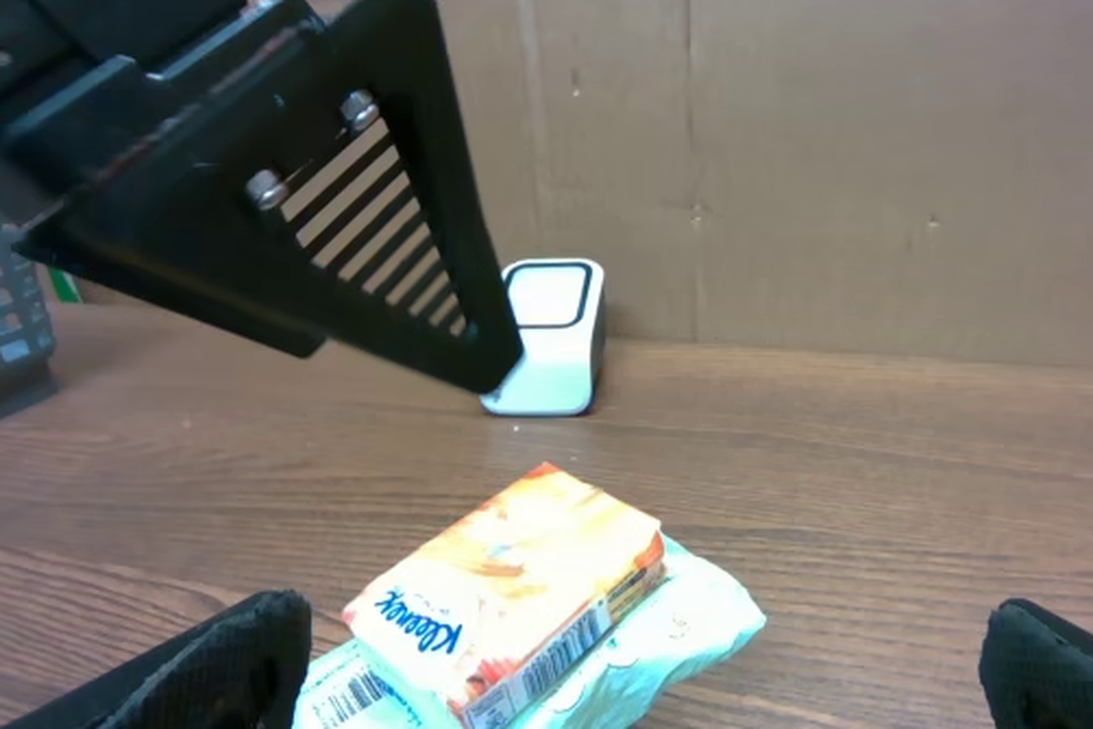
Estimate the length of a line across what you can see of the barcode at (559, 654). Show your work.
Real size ≈ 2.4 cm
Opposite edges: (525, 688), (597, 619)
Size in pixels = √((597 - 525)² + (688 - 619)²) = 100 px
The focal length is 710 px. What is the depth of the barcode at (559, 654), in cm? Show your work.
Depth = focal length × real size / size in pixels = 710 × 2.4 / 100 = 17.0 cm
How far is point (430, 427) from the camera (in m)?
0.532
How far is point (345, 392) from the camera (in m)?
0.596
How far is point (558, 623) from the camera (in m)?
0.174
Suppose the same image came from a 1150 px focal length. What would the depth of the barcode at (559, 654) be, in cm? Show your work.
Depth = focal length × real size / size in pixels = 1150 × 2.4 / 100 = 27.6 cm
